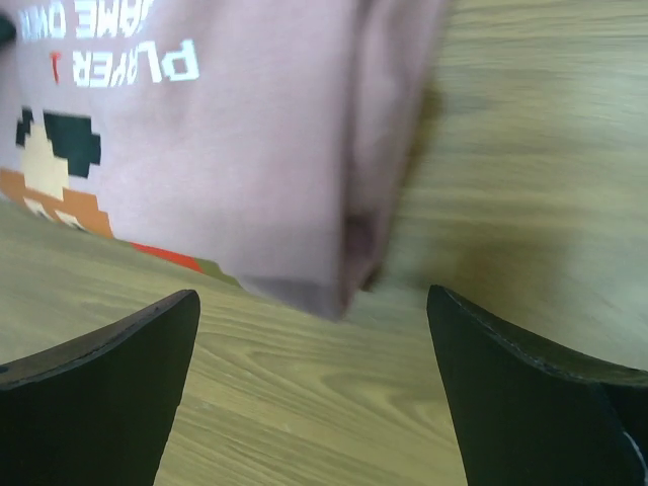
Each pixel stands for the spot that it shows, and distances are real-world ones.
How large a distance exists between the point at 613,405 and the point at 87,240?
0.28m

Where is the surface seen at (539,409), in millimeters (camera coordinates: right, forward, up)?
(39, 72, -30)

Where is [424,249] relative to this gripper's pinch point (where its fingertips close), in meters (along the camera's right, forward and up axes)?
(0.045, 0.011, 0.018)

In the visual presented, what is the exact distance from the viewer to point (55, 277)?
291 millimetres

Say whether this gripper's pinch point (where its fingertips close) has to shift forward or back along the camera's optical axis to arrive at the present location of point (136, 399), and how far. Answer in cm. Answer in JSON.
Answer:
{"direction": "back", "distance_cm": 4.9}

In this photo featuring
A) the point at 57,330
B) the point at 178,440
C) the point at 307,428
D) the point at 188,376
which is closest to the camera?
the point at 307,428

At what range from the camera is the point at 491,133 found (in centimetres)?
13.8

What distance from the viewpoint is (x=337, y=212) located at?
0.14 m

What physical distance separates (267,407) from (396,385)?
0.08m

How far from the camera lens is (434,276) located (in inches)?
6.37

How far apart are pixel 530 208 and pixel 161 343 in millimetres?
128

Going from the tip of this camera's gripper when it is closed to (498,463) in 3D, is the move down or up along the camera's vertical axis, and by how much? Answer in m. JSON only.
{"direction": "down", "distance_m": 0.030}

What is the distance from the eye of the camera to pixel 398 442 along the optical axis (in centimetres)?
19.4

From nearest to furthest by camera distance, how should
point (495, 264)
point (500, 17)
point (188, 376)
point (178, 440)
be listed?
point (500, 17), point (495, 264), point (188, 376), point (178, 440)

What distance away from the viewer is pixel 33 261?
299mm

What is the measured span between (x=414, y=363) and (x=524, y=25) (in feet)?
0.44

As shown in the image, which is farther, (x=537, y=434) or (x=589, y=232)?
(x=589, y=232)

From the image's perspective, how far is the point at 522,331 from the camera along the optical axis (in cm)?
9.8

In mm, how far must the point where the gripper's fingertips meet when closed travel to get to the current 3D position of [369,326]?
45

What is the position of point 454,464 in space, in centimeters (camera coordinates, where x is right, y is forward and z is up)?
(5.9, 18.4, -10.1)

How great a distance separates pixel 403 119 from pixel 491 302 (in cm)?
7.7

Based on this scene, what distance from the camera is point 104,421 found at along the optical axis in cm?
8.6

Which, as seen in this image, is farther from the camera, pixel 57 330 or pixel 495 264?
pixel 57 330

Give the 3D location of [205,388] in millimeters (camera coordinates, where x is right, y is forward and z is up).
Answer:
(-76, 249, -89)

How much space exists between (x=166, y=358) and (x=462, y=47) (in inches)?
5.44

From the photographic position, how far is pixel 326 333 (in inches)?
7.65

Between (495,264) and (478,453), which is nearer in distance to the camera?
(478,453)
